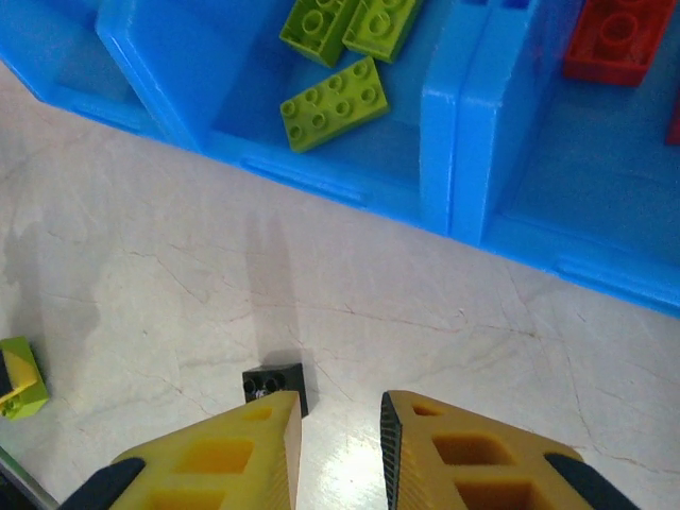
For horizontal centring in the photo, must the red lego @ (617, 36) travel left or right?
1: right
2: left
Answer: 2
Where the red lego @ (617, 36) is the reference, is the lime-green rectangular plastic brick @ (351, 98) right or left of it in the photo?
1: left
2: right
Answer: 1
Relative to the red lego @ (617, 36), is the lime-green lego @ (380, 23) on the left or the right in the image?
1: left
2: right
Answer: 1
